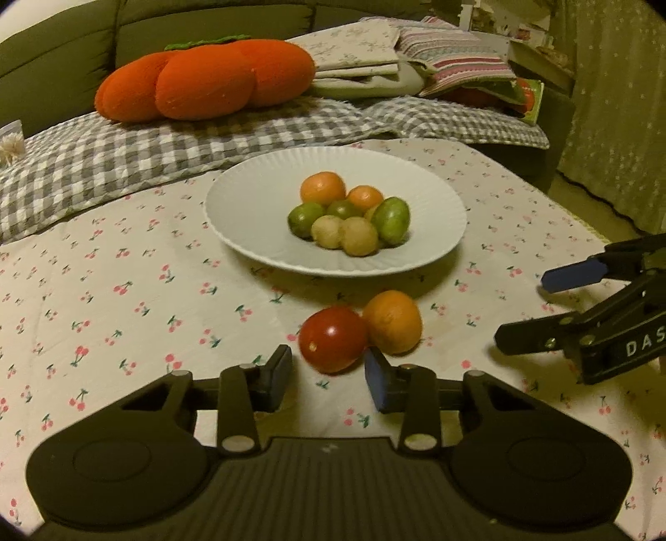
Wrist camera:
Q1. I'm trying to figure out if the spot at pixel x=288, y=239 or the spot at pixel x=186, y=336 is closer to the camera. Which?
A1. The spot at pixel x=186, y=336.

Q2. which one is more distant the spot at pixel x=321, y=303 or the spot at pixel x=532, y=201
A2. The spot at pixel x=532, y=201.

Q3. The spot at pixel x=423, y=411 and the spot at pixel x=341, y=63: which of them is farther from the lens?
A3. The spot at pixel x=341, y=63.

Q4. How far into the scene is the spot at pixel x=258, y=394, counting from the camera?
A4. 9.7 cm.

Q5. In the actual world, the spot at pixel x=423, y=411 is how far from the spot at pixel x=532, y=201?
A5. 39.8 cm.

